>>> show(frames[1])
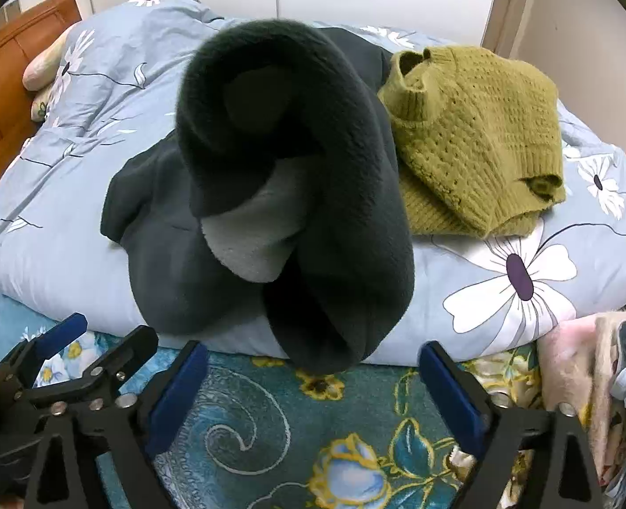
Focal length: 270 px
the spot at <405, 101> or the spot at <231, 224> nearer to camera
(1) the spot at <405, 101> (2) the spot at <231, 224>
2
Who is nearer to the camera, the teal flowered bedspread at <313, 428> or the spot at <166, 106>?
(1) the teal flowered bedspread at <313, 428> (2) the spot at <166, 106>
1
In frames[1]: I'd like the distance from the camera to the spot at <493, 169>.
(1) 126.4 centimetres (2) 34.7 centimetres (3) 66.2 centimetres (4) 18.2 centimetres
4
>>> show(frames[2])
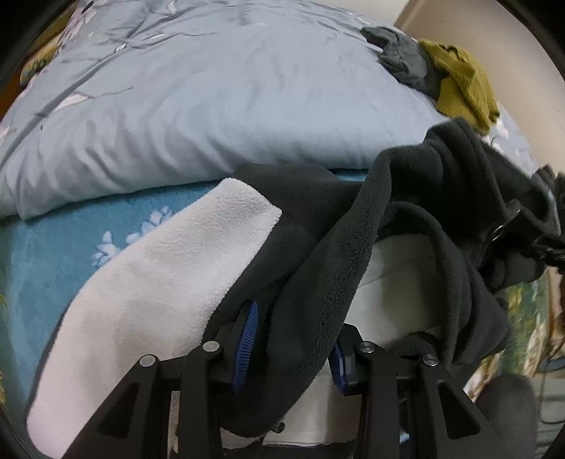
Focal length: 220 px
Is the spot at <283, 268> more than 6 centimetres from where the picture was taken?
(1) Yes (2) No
1
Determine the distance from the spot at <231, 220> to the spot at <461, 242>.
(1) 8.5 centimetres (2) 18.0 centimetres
2
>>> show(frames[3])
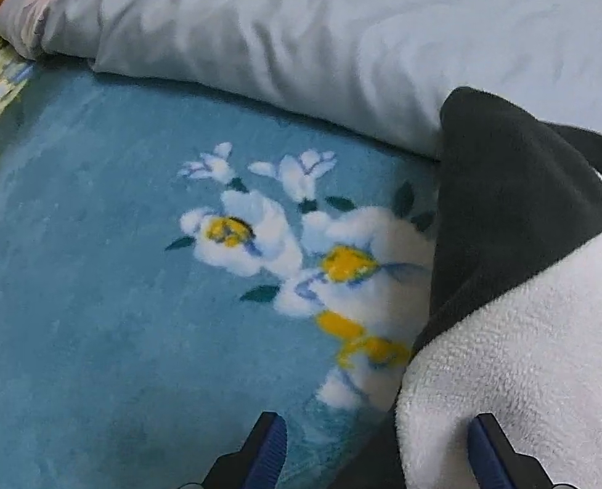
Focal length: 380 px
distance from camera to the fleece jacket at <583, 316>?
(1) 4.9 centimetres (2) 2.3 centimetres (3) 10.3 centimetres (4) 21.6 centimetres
3
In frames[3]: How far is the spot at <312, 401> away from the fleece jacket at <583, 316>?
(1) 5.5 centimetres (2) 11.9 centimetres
2
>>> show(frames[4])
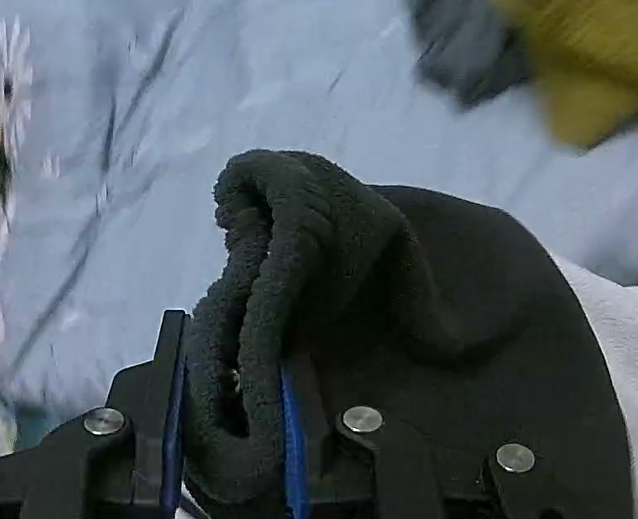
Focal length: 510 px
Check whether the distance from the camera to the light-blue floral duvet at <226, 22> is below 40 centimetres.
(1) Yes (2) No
2
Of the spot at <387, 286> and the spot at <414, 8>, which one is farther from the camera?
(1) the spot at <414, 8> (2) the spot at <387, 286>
1
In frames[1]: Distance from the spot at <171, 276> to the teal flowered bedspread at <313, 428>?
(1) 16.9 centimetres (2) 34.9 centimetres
1
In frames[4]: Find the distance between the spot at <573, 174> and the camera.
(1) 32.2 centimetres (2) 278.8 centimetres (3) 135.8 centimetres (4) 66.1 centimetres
1
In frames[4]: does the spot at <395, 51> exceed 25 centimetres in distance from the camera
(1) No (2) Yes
2
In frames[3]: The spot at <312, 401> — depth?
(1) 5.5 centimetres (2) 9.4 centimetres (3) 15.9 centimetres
3
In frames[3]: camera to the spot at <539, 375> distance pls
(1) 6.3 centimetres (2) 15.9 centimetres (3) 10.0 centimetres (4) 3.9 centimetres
3
